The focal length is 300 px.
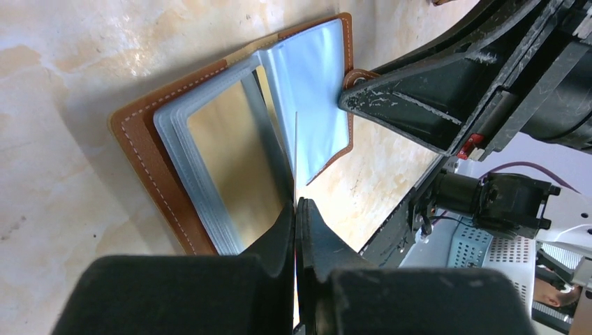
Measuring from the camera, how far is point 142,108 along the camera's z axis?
0.381 ft

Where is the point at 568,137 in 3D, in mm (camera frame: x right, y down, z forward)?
(165, -18, 184)

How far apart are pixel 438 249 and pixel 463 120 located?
589 mm

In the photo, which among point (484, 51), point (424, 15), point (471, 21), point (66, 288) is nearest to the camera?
point (66, 288)

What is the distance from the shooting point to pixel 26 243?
0.102 metres

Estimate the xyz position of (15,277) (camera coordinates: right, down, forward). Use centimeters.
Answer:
(-9.8, 3.8, 10.2)

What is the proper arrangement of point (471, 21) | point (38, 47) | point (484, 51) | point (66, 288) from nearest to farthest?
point (38, 47), point (66, 288), point (484, 51), point (471, 21)

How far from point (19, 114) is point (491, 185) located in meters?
0.496

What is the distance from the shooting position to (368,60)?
24.6cm

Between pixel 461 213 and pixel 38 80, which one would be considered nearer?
pixel 38 80

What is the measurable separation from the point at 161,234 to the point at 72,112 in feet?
0.213

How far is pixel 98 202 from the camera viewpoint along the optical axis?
11.6 cm

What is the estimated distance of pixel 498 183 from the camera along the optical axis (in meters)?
0.422

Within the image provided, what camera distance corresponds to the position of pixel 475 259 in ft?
2.513

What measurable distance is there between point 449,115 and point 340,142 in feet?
0.265

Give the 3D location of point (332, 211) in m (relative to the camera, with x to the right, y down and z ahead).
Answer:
(0.028, 0.039, 0.267)

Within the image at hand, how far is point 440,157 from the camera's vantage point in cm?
49.3

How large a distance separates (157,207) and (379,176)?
244 mm

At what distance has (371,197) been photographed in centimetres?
32.6

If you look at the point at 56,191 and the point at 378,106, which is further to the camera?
the point at 378,106

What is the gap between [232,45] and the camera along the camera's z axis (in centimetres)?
14.4

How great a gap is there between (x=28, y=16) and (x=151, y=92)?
4.0 cm

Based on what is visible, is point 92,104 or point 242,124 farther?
point 242,124
